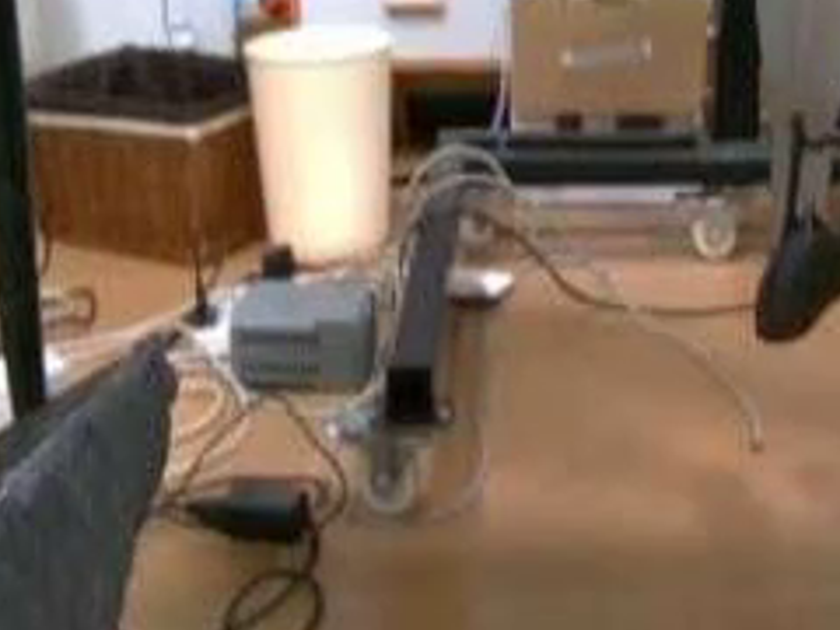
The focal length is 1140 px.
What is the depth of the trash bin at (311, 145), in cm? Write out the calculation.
Real size ≈ 21.9 cm
Edges: (259, 152), (391, 135)
Size in the image = sqrt((391 - 259)^2 + (152 - 135)^2) = 133 px
Depth = focal length * real size / size in the image = 1140 * 21.9 / 133 = 187.7 cm
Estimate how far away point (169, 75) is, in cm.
219.6
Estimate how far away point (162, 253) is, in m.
1.946
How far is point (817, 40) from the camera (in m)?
1.110
